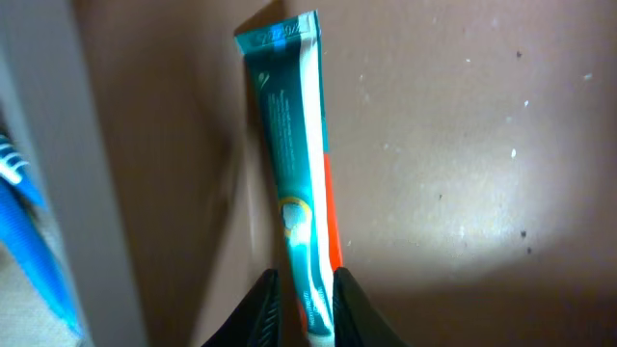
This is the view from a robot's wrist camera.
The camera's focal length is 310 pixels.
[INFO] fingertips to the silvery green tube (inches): 2.7
